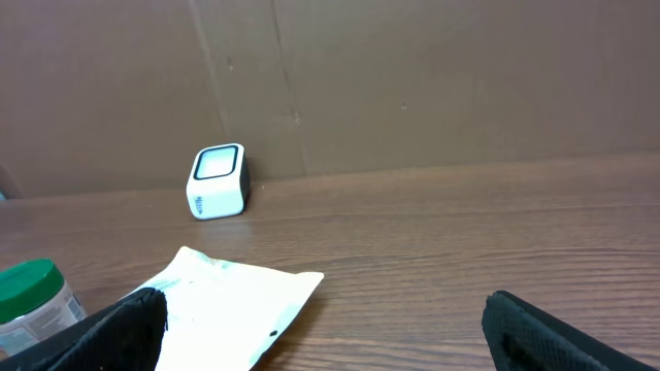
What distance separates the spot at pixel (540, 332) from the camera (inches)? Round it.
3 inches
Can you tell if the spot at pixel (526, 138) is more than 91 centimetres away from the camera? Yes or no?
no
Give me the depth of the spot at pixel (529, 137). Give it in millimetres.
553 millimetres
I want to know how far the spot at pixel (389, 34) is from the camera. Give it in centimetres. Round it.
53 centimetres
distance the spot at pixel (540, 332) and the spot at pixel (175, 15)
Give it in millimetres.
671 millimetres
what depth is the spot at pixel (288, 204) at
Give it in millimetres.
559 millimetres
